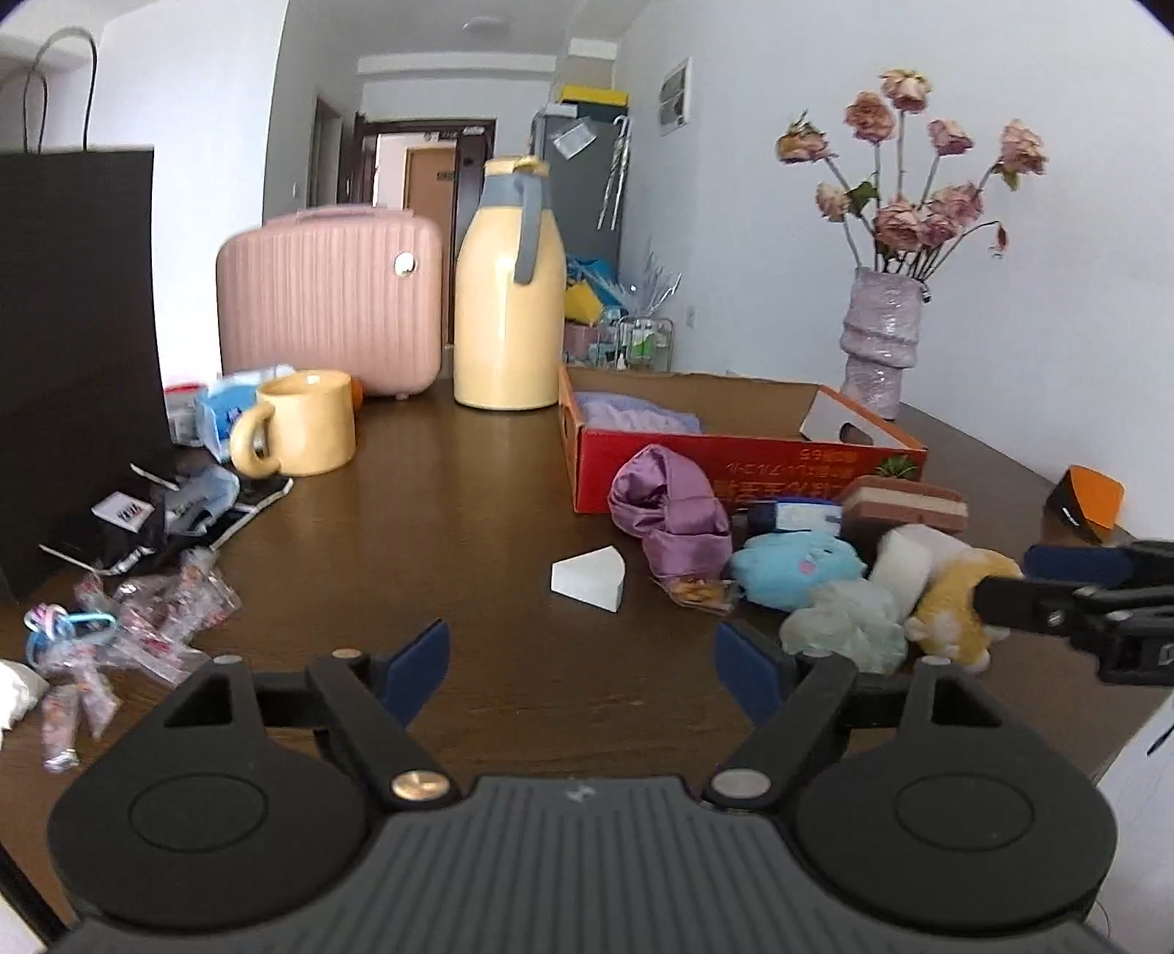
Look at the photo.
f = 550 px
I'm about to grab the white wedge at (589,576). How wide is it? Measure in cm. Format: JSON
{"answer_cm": 4.2}
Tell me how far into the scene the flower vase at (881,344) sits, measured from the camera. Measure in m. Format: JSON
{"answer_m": 0.759}
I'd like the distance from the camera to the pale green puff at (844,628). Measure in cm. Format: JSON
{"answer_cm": 24.9}
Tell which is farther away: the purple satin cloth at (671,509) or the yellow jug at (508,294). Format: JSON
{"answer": "yellow jug"}
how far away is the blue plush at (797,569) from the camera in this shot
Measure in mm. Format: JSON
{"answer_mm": 313}
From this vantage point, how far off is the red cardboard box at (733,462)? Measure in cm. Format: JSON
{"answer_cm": 42.2}
